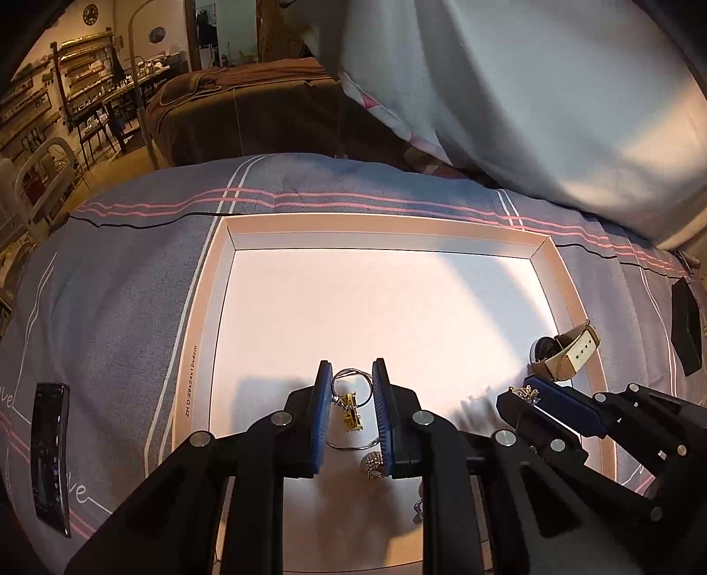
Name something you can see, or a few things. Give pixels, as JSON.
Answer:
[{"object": "phone", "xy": [51, 455]}]

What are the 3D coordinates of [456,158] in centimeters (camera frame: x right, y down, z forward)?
(16.8, -22.7, 37.7)

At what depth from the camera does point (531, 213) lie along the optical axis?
0.885ft

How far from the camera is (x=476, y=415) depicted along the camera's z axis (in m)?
0.160

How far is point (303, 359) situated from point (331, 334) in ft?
0.084

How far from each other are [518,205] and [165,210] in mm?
421

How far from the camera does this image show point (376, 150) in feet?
1.593

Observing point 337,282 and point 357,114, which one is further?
point 357,114

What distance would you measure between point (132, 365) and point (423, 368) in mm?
221

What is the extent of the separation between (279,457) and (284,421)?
1.3 centimetres

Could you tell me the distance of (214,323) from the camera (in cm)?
17.0

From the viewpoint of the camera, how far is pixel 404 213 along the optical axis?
248mm

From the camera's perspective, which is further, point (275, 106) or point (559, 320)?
point (275, 106)

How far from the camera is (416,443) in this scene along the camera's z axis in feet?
0.233

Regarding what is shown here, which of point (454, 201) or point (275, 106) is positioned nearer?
point (454, 201)

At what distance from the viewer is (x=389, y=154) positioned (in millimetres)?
494

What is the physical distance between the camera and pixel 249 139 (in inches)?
30.69

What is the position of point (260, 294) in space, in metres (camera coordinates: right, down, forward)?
(-0.069, -0.002, 0.193)
